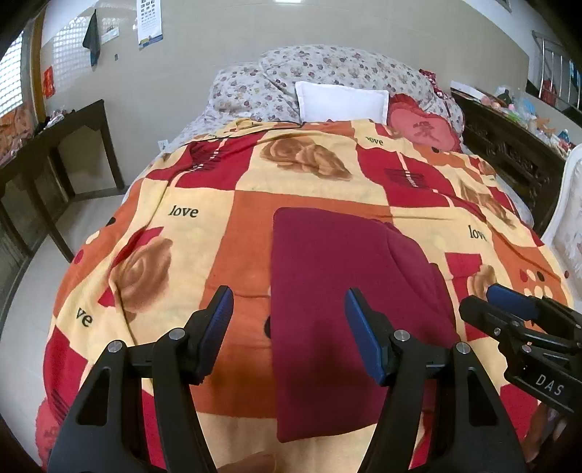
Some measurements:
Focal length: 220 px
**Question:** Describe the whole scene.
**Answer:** A bedroom is seen from over a pair of black grippers that reach in from the bottom and right. A piece of clothing is laid out on a bed with a colourful printed cover, and there are pillows and a bundle of floral fabric at the far end. Dark furniture stands on both sides, with a pale wall behind.

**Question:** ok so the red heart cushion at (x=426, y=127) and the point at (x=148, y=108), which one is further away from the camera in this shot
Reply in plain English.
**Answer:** The point at (x=148, y=108) is more distant.

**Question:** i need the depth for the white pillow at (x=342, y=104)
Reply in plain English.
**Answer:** Approximately 781 mm.

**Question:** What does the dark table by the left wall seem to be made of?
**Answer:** It seems to be made of wood.

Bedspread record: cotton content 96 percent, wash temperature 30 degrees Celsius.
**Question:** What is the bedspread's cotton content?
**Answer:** 96 percent

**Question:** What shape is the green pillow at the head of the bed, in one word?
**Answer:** White

